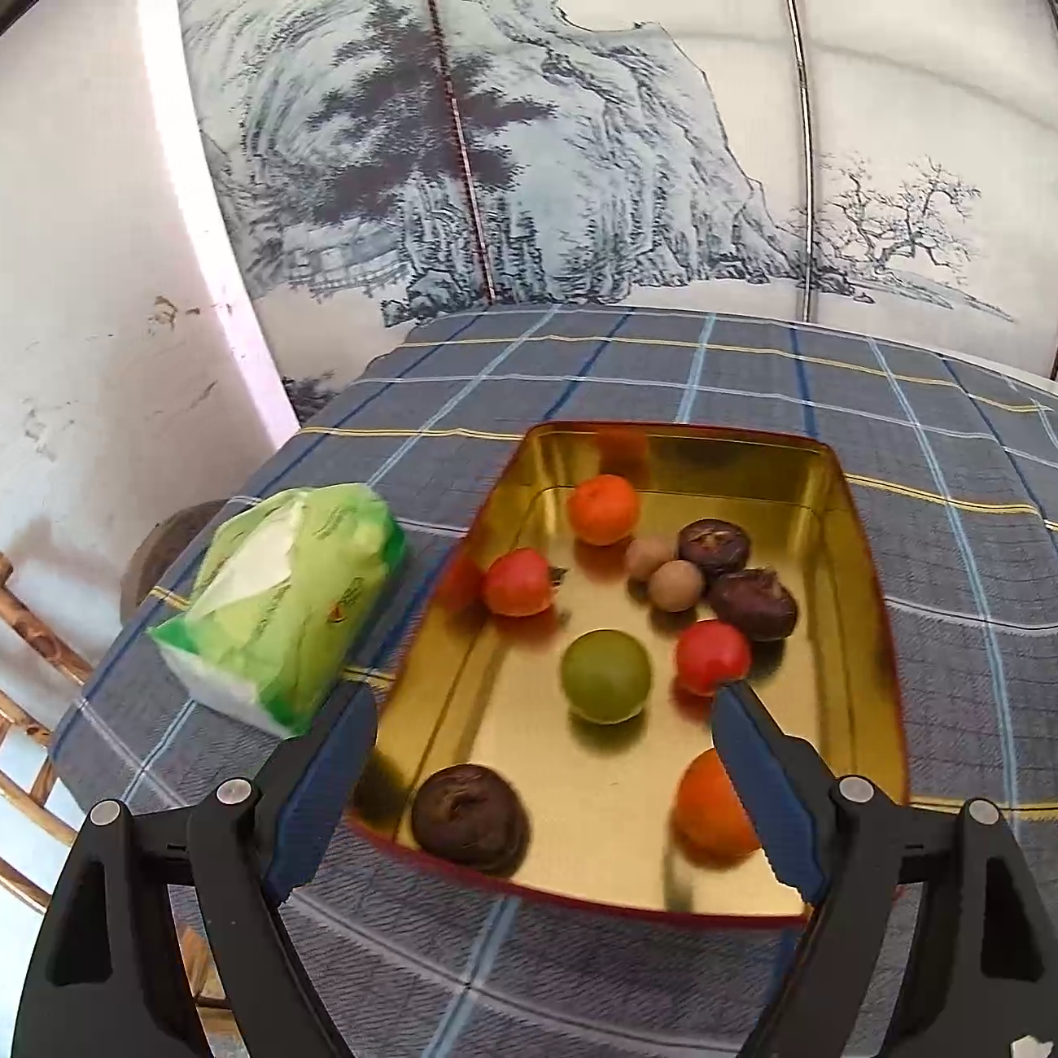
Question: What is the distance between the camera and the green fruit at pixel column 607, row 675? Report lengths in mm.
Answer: 180 mm

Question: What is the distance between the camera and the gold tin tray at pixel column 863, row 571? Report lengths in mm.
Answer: 186 mm

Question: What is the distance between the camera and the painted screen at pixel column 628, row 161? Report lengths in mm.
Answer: 529 mm

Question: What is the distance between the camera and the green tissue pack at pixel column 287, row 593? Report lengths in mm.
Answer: 199 mm

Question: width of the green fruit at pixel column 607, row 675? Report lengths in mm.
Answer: 35 mm

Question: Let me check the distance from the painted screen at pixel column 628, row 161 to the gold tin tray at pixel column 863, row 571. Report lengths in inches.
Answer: 25.4 in

